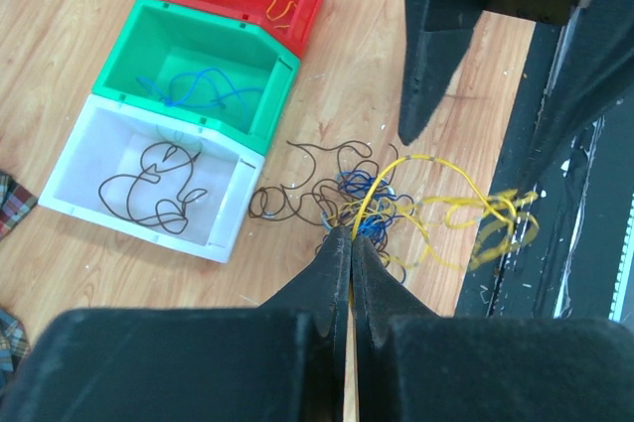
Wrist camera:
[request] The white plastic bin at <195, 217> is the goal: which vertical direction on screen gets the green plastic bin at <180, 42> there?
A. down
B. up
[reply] A
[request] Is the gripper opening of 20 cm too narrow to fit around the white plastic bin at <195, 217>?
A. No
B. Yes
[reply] A
